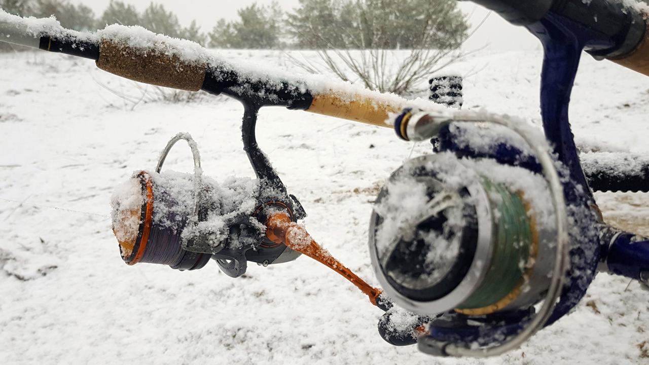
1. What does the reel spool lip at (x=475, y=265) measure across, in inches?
1.9 inches or so.
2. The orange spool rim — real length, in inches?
Maybe 1.9 inches.
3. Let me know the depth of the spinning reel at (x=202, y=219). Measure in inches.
Roughly 10.5 inches.
